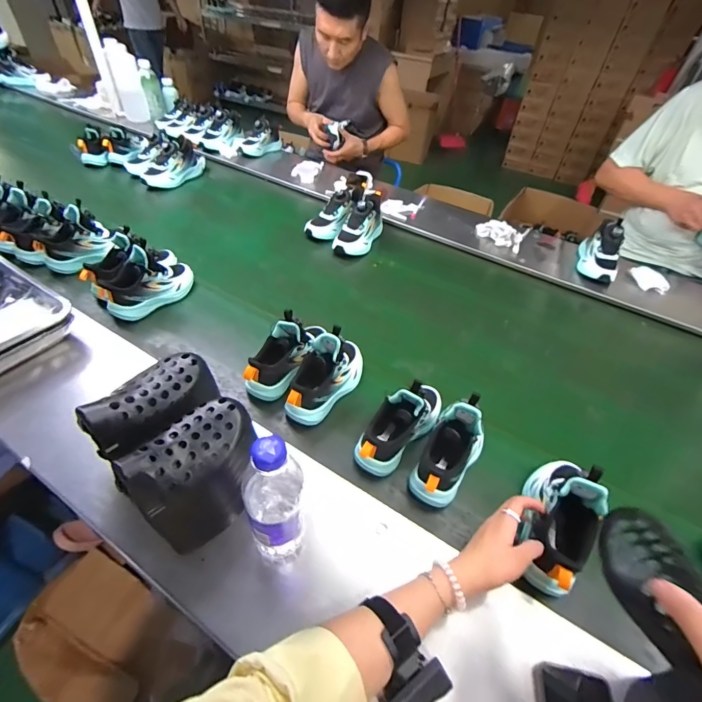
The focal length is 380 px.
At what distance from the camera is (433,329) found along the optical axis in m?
0.87

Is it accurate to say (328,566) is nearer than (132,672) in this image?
Yes

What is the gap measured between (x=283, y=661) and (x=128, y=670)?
72.9cm

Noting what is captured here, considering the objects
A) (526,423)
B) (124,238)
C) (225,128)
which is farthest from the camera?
(225,128)

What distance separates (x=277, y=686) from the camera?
327mm

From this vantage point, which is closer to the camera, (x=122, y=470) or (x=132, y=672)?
(x=122, y=470)

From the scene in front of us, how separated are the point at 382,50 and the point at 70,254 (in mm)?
1267

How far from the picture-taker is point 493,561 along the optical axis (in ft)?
1.45

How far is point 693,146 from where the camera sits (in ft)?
3.71

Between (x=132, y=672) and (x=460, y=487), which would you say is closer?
(x=460, y=487)

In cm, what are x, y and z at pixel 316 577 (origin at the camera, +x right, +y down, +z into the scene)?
(-4.4, 29.0, 48.1)

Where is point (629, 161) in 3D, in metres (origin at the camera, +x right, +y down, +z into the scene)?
(0.915, -0.621, 1.234)

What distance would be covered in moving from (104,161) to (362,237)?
1003 millimetres

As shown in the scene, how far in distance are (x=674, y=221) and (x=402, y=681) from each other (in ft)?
4.75

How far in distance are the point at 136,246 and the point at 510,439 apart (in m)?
0.80

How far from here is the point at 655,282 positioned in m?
1.00

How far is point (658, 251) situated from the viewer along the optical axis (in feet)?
4.00

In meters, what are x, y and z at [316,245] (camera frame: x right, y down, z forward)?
(-0.095, -0.293, 1.041)

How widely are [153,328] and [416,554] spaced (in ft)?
2.21

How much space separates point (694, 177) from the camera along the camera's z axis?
1.15 m

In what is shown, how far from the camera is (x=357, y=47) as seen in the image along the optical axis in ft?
4.22

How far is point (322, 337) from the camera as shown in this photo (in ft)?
2.05

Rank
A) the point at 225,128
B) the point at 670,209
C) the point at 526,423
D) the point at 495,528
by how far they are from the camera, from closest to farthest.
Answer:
the point at 495,528 < the point at 526,423 < the point at 670,209 < the point at 225,128
